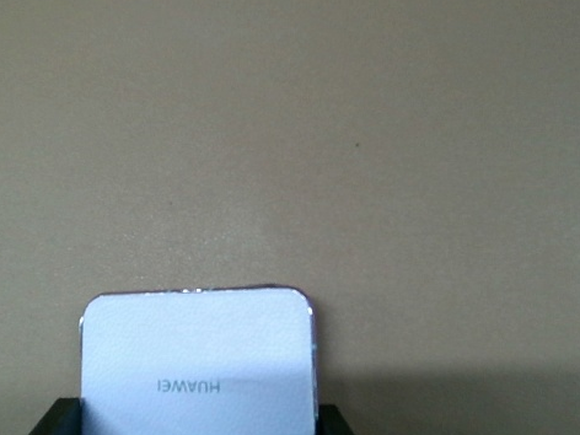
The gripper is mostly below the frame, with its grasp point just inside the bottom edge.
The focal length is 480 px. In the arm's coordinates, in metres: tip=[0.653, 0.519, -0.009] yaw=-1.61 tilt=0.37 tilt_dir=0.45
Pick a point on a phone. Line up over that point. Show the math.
Phone: pixel (197, 374)
Where the gripper would land: (202, 419)
Error right in the image: about 0.004 m
Error up in the image: about 0.016 m
Image right, in the arm's axes = (cos(yaw), sin(yaw)) = (cos(-1.61), sin(-1.61)) = (-0.039, -0.999)
Image up, in the arm's axes = (-sin(yaw), cos(yaw)) = (0.999, -0.039)
Move = error right * image right + error up * image up = 0.004 * (-0.039, -0.999) + 0.016 * (0.999, -0.039) = (0.016, -0.005) m
Goal = tip + move = (0.653, 0.519) + (0.016, -0.005) = (0.669, 0.514) m
Length of the move = sqrt(0.016^2 + (-0.005)^2) = 0.017 m
Lined up before the move (within 0.02 m)? 0.017 < 0.02, so yes
